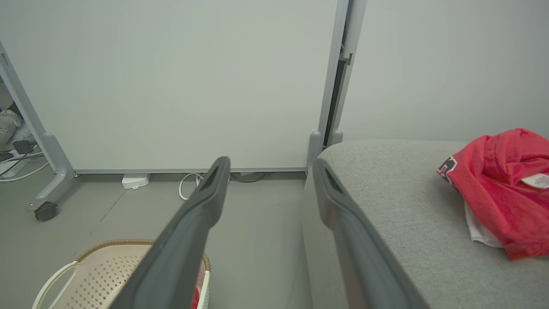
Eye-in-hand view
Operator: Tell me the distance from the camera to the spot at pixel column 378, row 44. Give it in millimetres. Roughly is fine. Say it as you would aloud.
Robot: six hundred millimetres
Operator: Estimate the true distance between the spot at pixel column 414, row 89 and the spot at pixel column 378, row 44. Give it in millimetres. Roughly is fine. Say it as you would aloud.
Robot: two hundred eleven millimetres
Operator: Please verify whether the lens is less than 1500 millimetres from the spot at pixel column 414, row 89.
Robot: yes
